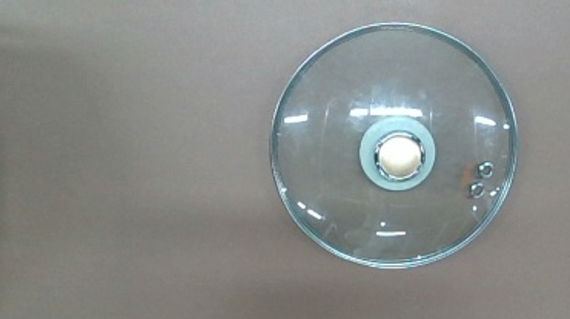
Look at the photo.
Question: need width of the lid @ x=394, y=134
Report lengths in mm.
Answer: 238 mm.

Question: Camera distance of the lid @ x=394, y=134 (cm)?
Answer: 55.2 cm.

